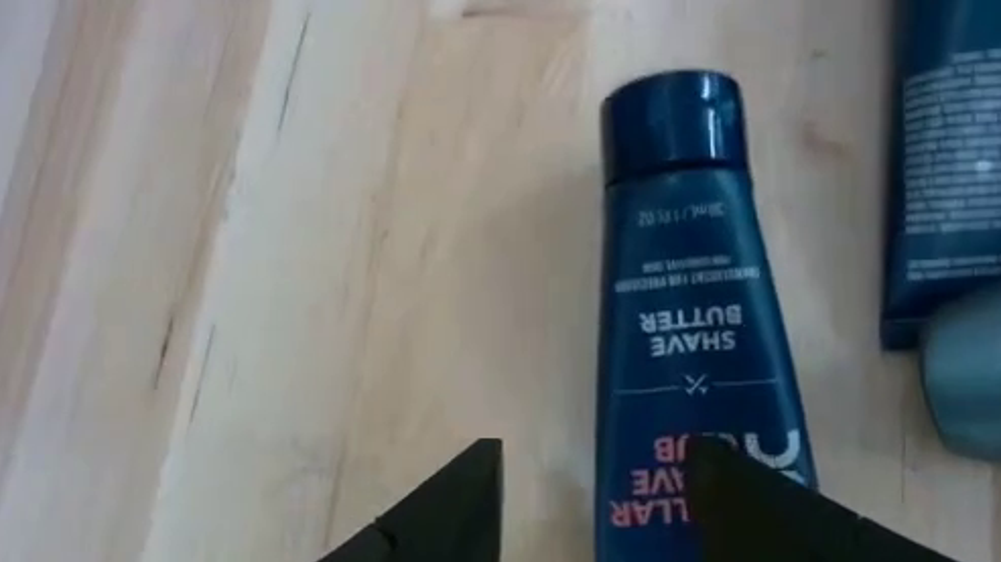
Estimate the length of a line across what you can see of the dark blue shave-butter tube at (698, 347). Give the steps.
True size ≈ 3.4 cm
Opposite edges: (598, 346), (789, 348)
Size in the image = sqrt((789 - 598)^2 + (348 - 346)^2) = 191 px
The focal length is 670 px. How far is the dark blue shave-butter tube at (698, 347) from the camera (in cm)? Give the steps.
Distance from the camera = focal length * true size / size in the image = 670 * 3.4 / 191 = 11.9 cm
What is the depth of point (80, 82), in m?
0.19
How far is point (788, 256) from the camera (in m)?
0.14
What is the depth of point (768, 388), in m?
0.11
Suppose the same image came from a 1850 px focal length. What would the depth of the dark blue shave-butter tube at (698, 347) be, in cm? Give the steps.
Distance from the camera = focal length * true size / size in the image = 1850 * 3.4 / 191 = 32.9 cm
